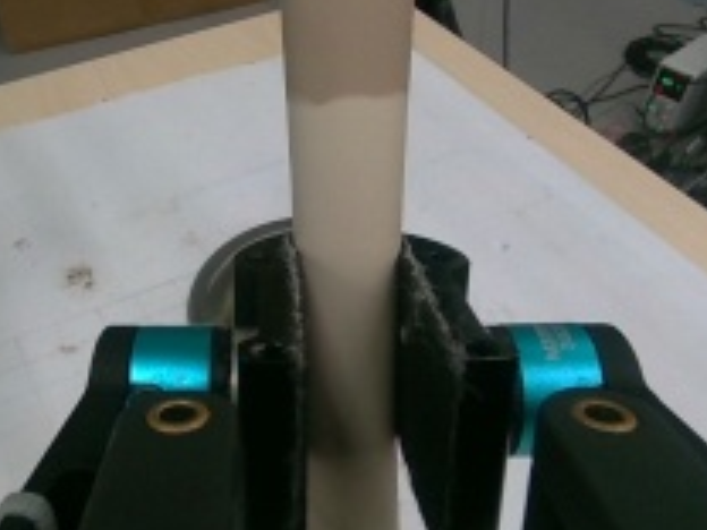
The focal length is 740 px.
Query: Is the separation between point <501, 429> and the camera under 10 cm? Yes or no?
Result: yes
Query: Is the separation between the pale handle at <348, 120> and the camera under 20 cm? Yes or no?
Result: yes
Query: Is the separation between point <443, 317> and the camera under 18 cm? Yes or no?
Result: yes
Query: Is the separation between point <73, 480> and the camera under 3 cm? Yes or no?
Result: no
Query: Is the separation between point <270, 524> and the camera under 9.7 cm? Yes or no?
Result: yes
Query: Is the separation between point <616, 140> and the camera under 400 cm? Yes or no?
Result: yes
